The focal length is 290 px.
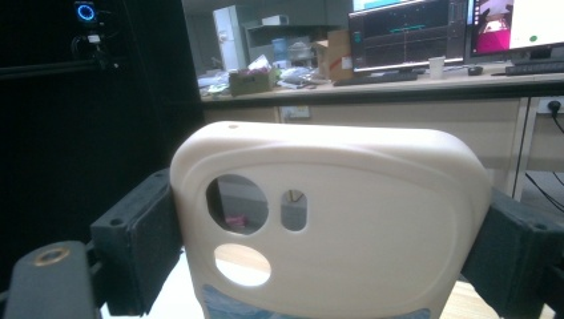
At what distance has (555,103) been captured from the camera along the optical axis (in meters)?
1.14

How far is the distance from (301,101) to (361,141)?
150.6 cm

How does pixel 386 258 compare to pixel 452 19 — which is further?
pixel 452 19

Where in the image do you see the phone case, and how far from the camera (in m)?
[333,226], 0.077 m

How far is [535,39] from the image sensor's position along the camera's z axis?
4.685 feet

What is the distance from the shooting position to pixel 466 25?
1.51m

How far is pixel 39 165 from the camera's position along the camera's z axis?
1.09 metres

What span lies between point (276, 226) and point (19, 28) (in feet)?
4.80

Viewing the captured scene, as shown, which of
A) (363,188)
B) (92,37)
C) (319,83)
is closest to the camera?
(363,188)

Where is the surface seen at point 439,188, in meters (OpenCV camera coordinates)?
(0.038, 0.007, 0.069)

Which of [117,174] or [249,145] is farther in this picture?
[117,174]

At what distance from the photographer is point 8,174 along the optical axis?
101.4 centimetres

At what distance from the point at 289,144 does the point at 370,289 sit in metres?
0.05

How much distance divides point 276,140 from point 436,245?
4.9 cm

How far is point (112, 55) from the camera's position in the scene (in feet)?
4.22

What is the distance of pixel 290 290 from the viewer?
0.09 metres

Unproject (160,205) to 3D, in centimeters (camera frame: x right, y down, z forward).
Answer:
(-3.2, 1.2, 7.6)

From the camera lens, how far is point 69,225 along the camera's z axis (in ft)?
3.90
